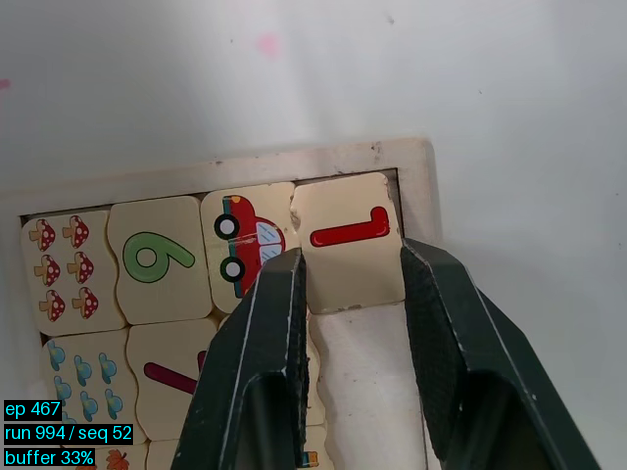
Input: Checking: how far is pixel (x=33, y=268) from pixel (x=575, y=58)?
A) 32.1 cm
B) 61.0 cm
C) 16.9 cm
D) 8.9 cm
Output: C
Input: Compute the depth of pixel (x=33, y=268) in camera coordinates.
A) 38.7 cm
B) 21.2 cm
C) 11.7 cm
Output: C
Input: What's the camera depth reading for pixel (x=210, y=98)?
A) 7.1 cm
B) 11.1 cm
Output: B
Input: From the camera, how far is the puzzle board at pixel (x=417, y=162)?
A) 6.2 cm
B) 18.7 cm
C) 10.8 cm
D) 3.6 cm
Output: C
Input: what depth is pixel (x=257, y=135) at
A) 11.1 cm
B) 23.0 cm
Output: A
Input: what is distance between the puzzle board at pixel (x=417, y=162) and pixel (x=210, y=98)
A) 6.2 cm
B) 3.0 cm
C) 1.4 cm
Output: A
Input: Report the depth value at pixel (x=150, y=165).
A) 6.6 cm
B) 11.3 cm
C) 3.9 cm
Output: B
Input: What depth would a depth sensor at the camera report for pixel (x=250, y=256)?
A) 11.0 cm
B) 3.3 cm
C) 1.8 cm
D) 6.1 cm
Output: A
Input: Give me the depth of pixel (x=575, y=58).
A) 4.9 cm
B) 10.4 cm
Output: B
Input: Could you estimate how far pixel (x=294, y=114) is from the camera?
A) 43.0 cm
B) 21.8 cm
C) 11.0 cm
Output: C
